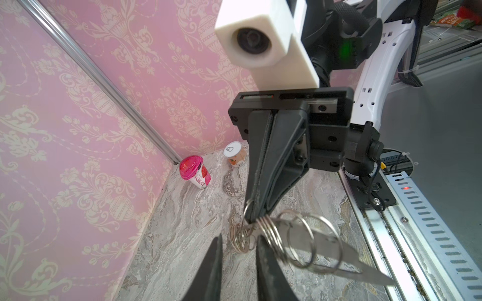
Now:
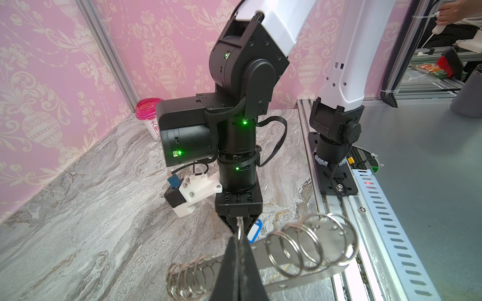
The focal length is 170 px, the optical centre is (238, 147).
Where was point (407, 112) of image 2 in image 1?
[434, 87]
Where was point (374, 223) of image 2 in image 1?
[419, 232]
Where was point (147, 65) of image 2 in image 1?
[174, 124]
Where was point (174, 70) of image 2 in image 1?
[197, 121]
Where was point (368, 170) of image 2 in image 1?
[403, 172]
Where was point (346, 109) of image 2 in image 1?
moved
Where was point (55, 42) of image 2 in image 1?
[110, 140]
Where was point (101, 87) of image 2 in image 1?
[147, 156]
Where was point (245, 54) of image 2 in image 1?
moved
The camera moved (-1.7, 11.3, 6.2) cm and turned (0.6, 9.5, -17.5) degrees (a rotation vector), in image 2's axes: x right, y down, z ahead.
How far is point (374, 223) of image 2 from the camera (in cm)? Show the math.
Match in image 1: (419, 232)
Lens distortion: small, but non-square pixels can throw off triangulation
Depth by eye ≈ 29.9 cm
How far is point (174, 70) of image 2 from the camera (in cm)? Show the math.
Match in image 1: (197, 121)
Lens distortion: small, but non-square pixels can throw off triangulation
Depth by eye ≈ 68.0 cm
